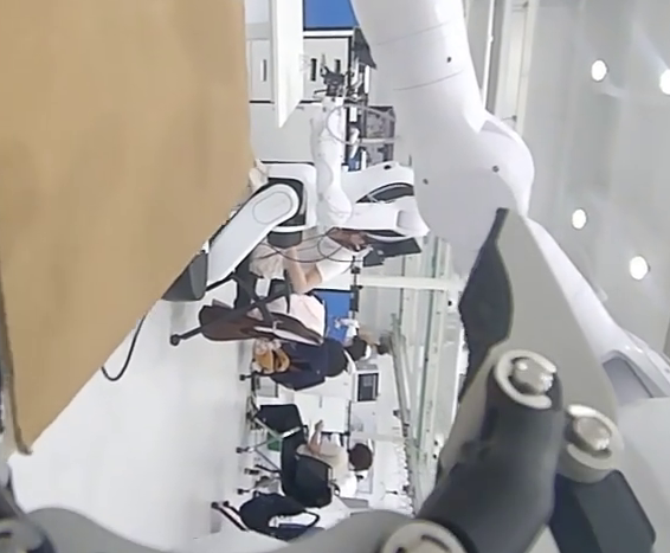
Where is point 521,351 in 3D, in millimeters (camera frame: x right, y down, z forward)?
(28, 11, 98)

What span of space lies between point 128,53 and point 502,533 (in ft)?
0.52

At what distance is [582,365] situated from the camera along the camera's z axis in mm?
98

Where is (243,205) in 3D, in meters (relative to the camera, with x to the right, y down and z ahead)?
(-0.339, -0.268, 2.144)

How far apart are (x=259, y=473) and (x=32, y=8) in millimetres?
5498

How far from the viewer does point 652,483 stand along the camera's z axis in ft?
1.33

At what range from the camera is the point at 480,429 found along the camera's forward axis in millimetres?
88

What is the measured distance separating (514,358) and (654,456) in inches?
15.24

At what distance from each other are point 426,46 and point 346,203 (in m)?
1.43

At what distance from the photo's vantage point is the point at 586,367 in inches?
3.84

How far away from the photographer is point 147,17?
17.8 centimetres

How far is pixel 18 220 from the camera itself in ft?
0.37

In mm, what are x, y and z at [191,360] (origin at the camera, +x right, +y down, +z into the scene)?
(-837, 504, 3367)

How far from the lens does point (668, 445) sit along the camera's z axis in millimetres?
428

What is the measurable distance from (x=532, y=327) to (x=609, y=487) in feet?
0.08

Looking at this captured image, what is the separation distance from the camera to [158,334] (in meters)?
2.73

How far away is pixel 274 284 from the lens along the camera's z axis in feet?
9.61

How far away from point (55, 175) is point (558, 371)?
0.364 ft
